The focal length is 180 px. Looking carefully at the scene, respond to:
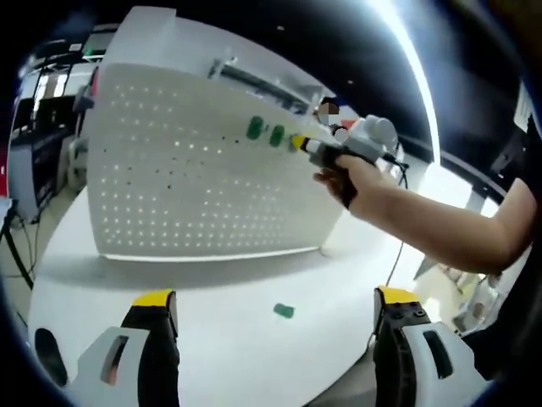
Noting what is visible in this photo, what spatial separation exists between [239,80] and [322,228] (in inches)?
102.54

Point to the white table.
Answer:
(229, 338)

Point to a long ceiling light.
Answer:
(414, 68)

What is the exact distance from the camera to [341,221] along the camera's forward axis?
1.083m

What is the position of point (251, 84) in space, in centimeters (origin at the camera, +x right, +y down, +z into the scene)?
(-33.1, -186.1, 225.8)

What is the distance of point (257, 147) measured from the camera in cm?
33.2

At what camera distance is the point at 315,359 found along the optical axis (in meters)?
0.245

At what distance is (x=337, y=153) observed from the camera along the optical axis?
25.6 centimetres

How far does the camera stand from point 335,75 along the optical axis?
253.3cm

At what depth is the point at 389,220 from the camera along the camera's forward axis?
191 millimetres

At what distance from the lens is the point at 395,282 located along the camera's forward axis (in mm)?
589

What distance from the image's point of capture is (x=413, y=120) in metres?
2.771

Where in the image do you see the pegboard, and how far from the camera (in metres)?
(196, 170), 0.292 metres

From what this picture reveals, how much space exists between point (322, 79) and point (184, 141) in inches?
145.20

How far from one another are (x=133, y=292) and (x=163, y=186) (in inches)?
8.33

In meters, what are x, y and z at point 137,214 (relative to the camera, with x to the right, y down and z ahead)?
(-0.251, 0.012, 0.263)

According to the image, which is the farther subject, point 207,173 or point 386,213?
point 207,173

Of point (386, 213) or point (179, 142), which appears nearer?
point (386, 213)

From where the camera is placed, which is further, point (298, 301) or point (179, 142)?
point (298, 301)

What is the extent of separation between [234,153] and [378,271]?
710 millimetres
